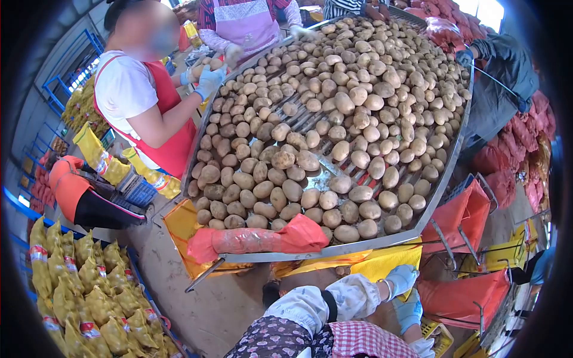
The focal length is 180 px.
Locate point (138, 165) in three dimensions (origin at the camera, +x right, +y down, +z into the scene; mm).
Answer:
(-1116, -138, 1081)

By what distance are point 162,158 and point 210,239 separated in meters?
0.387

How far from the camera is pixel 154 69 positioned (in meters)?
0.385

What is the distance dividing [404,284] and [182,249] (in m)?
0.751

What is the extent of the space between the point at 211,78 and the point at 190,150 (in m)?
0.284

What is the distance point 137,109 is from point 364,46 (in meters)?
0.845

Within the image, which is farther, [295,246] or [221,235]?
[221,235]

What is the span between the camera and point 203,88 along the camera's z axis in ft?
1.677

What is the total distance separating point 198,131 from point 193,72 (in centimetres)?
26.7

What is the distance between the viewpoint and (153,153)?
0.555 m

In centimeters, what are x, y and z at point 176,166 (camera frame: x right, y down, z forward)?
(-43.1, -6.9, 64.4)

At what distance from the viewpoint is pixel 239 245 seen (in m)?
0.446

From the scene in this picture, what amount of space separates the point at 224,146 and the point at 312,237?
0.422 m

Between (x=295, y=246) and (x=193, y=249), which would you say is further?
(x=193, y=249)

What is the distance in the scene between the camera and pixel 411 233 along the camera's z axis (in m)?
0.383

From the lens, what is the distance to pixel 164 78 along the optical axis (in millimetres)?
442

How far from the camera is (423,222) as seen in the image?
380mm

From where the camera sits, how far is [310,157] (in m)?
0.517

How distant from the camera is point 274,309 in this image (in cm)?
26.4

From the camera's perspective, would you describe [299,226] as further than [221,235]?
No

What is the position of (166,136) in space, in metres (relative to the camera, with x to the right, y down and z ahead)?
(-0.351, -0.142, 0.456)
